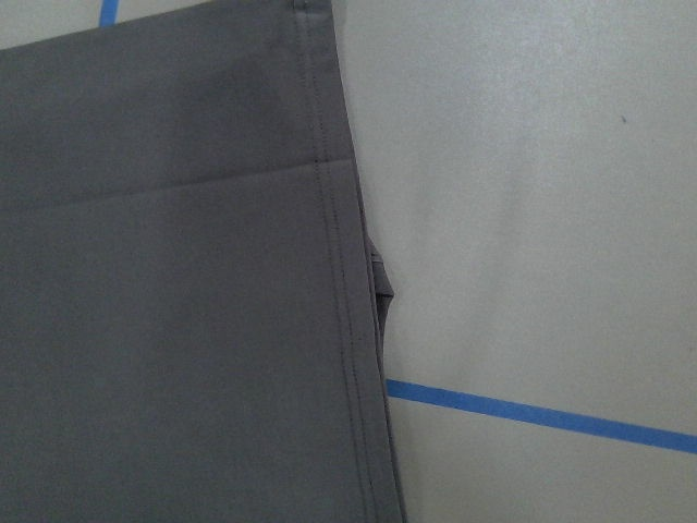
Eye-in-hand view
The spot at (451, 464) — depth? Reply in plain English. Roughly 11.3 in.
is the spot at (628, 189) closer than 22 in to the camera Yes.
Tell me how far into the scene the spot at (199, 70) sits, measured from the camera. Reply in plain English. About 11.7 in from the camera.
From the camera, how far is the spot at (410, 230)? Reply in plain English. Roughly 11.4 in.
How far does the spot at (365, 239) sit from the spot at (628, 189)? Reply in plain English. Around 5.9 in.
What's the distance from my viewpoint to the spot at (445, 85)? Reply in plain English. Estimated at 11.3 in.
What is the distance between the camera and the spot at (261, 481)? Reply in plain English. Depth: 11.4 in.
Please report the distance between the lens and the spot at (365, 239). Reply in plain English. The camera is 11.2 in from the spot at (365, 239).
